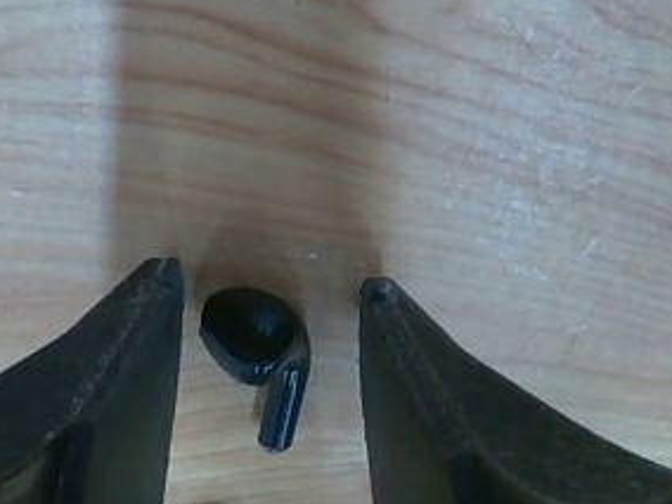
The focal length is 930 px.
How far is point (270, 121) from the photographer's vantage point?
13.8 centimetres

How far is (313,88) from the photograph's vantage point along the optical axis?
0.136 meters

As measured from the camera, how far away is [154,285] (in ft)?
0.434

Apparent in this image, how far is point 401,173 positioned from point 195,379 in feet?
0.167

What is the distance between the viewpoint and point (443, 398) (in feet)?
0.309

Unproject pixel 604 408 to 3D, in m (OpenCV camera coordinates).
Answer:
(0.046, 0.027, 0.167)

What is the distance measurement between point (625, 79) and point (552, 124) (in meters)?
0.012

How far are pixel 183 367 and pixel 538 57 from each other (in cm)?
7.7

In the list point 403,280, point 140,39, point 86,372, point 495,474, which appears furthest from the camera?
point 403,280

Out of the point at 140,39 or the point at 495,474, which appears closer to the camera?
the point at 495,474

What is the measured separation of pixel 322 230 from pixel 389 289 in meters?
0.020

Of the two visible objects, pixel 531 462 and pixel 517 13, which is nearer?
pixel 531 462

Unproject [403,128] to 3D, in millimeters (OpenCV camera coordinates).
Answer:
(10, -19, 140)

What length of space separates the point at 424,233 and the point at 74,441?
0.265ft

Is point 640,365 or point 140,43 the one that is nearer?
point 140,43

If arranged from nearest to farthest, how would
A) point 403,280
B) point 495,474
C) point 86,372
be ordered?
point 495,474 → point 86,372 → point 403,280

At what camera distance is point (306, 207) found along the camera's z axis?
0.477ft

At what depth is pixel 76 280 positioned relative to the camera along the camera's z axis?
0.492ft

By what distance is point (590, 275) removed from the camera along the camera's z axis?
0.153 m

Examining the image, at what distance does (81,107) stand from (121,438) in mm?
60

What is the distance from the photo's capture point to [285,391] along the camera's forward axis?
15.6 cm

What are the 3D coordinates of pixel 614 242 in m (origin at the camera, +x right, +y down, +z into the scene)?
(0.044, -0.002, 0.151)

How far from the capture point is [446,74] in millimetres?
136
